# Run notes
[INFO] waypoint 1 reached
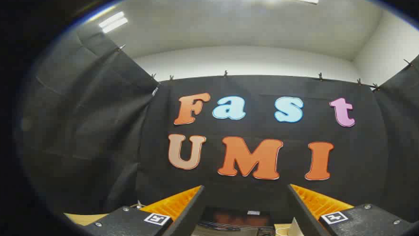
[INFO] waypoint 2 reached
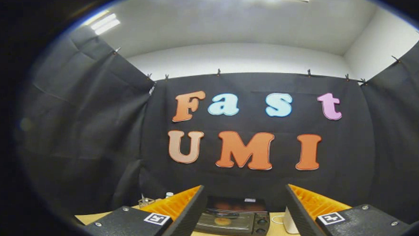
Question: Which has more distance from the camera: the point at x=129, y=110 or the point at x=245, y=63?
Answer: the point at x=245, y=63

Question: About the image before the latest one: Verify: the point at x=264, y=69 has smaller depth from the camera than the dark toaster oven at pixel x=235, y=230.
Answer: no

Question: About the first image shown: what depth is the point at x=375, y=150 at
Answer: approximately 0.54 meters

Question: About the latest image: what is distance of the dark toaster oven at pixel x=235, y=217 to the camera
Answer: approximately 0.44 meters

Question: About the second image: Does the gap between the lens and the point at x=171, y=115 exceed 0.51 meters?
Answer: yes

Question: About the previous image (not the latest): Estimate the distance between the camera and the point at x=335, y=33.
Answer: approximately 1.56 meters

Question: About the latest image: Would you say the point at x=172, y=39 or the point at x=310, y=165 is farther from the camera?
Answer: the point at x=172, y=39

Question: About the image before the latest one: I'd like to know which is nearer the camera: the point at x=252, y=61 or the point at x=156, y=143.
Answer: the point at x=156, y=143

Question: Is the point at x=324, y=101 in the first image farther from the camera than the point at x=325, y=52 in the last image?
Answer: no

